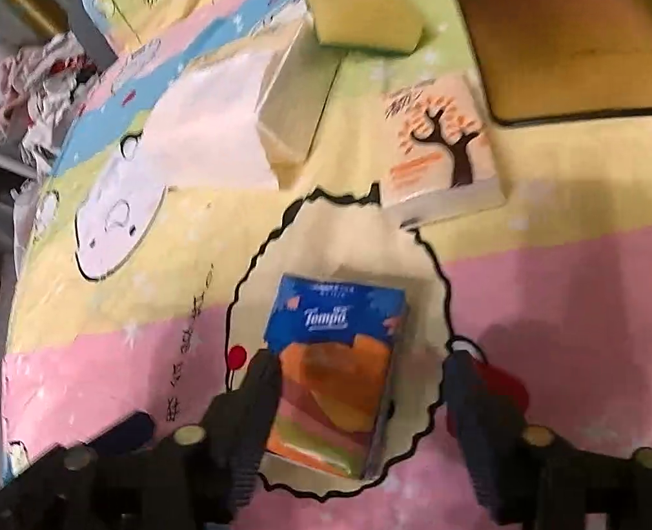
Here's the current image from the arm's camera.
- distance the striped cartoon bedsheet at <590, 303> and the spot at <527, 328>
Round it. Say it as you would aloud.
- Three centimetres.
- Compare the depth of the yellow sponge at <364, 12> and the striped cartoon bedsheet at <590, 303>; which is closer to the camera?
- The striped cartoon bedsheet.
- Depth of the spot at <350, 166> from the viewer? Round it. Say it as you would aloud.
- Twenty-one centimetres.
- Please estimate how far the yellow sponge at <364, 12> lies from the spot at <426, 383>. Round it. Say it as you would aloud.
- Twenty-one centimetres.
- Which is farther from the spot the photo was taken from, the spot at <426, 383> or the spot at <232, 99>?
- The spot at <232, 99>.
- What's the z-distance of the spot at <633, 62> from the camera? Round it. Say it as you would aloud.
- Twelve centimetres.
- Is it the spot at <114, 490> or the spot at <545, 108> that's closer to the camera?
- The spot at <114, 490>.
